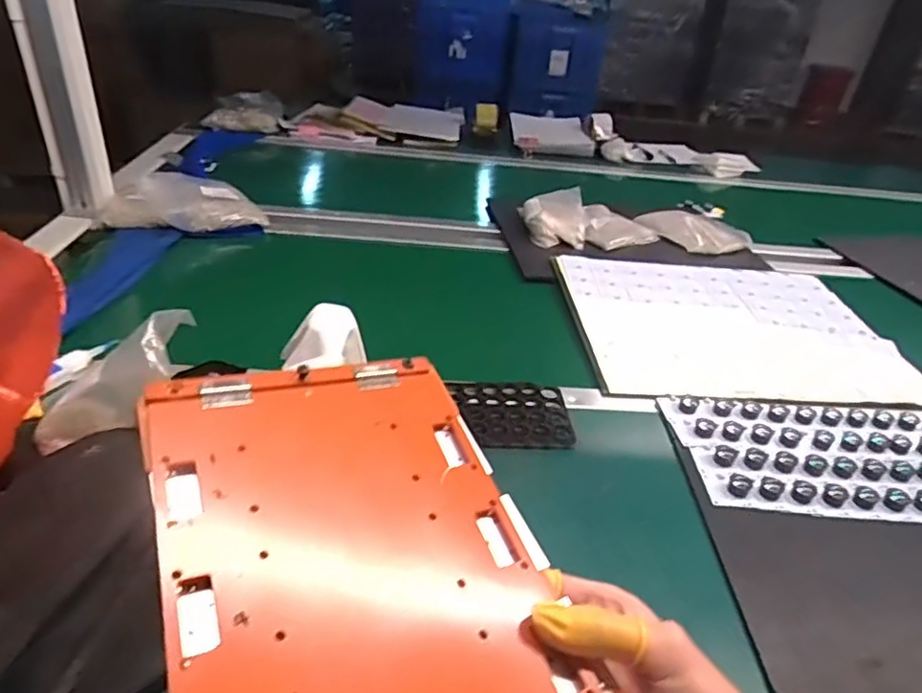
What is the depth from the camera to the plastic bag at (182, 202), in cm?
106.7
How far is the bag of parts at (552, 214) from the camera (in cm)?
115.0
